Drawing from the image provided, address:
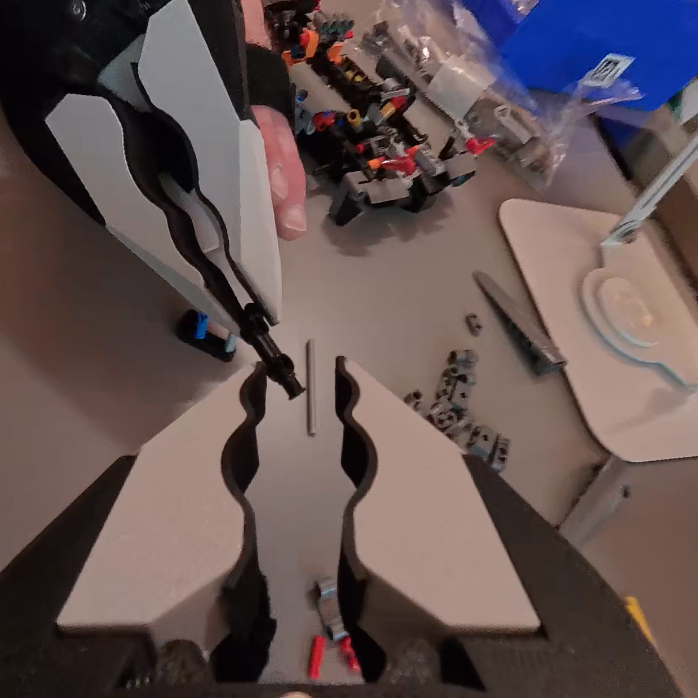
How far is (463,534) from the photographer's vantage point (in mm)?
76

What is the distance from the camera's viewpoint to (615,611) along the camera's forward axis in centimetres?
6.5

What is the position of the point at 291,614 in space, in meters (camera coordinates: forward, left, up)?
(0.179, 0.025, -0.114)

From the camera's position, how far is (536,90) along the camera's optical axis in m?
0.544

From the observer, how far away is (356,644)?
177 millimetres

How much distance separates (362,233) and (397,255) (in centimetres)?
2.8

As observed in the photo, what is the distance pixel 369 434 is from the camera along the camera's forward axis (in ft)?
0.325

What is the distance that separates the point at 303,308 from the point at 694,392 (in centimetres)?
30.6

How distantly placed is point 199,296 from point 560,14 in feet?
1.554

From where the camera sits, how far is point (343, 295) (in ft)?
0.943

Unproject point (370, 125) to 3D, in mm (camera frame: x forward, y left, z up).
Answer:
(345, -11, 151)

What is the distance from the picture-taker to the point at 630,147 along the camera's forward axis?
22.11 inches

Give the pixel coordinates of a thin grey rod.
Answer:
(310, 388)

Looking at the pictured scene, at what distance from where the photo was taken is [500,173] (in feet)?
1.420
